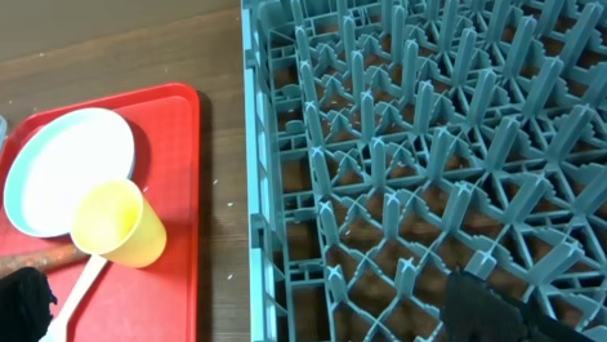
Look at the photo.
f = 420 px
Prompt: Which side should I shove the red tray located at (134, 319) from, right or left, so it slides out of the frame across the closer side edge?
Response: right

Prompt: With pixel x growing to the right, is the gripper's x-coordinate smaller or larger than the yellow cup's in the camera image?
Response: larger

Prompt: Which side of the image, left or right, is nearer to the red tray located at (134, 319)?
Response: left

